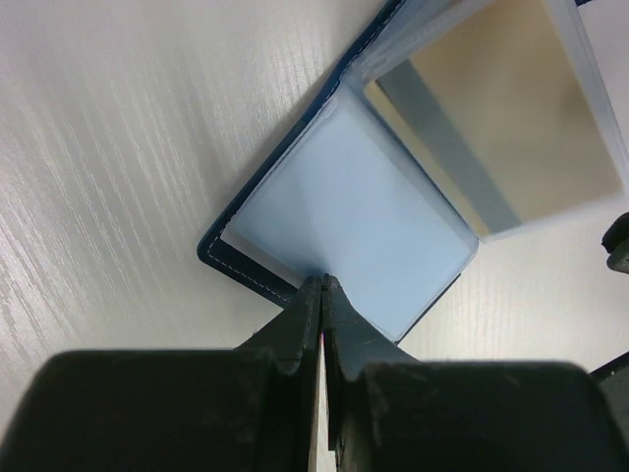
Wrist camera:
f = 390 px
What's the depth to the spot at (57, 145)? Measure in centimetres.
10.8
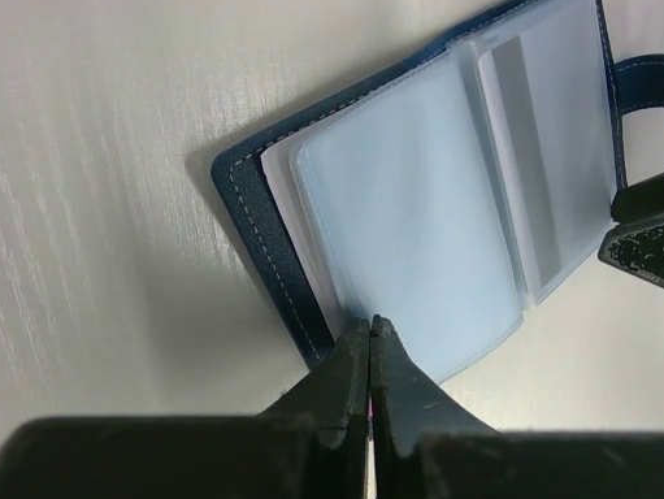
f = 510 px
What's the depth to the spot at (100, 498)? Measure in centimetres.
3.2
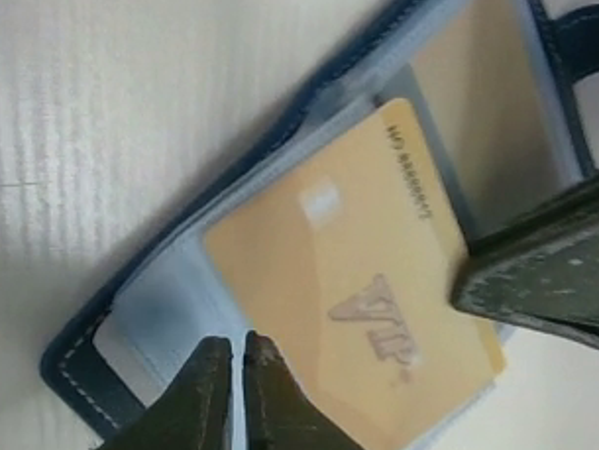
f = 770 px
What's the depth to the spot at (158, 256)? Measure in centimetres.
15.4
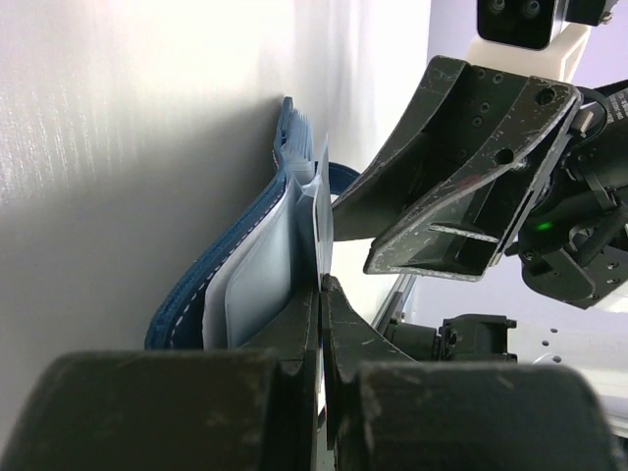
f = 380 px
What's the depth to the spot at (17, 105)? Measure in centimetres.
8.2
